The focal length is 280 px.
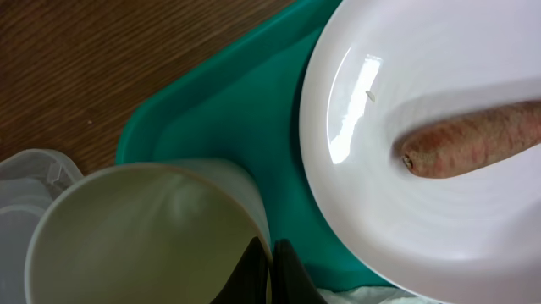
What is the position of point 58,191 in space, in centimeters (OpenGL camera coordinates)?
(-13.3, -2.5, -17.0)

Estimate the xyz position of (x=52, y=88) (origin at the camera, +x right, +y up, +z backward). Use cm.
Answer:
(-13.6, 4.0, -17.0)

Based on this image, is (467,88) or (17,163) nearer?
(467,88)

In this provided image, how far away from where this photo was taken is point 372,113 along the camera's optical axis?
15.0cm

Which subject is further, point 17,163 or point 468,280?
point 17,163

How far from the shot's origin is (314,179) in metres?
0.149

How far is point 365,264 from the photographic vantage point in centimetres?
14.6

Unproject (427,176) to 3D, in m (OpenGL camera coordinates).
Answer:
(0.075, -0.012, -0.131)

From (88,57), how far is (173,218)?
4.41 inches

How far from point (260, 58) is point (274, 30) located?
17 mm

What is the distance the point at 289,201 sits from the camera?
161mm

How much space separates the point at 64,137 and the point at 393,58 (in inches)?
7.93

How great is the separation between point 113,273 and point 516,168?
0.671ft

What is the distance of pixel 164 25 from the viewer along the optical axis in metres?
0.162

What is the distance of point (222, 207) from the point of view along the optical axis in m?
0.155

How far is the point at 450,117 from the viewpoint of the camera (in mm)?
148

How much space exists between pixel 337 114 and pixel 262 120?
4.2 cm

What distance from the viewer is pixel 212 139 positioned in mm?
161

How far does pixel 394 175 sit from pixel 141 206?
134mm

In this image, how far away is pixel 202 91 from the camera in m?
0.153
